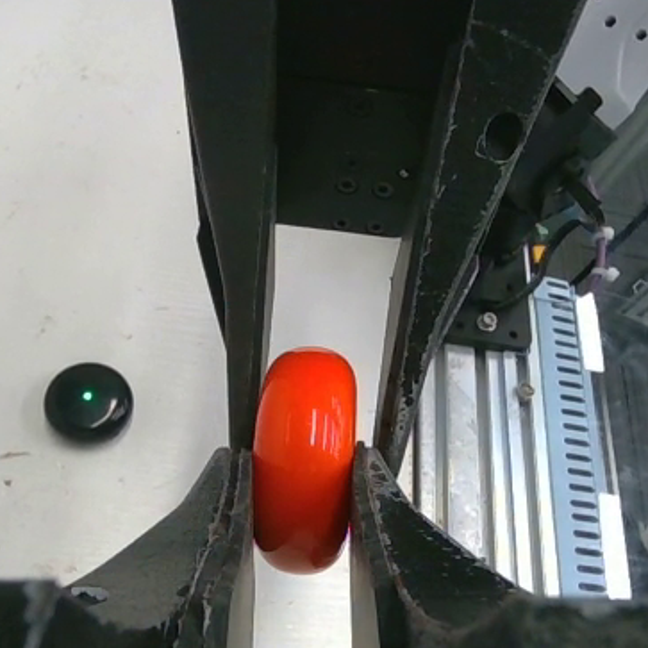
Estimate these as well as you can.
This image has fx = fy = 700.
Q1. Can you tell whether the red disc at [307, 409] is broader than 0.8 centimetres? Write 1 for yes and 0 for no.
A1. 1

Q2. how long the red disc at [307, 409] in real life
Tell me briefly.
A2. Probably 4.5 centimetres.

Q3. The round black disc at [88, 400] — how wide is it in reality? Tell me briefly.
A3. 4.8 centimetres or so.

Q4. which of the round black disc at [88, 400] and the red disc at [307, 409] does the camera see from farther away
Tell me briefly.
A4. The round black disc, by depth.

Q5. If I drew a straight line from the red disc at [307, 409] to the round black disc at [88, 400], how long would it be? Tell me briefly.
A5. I get 28.5 centimetres.

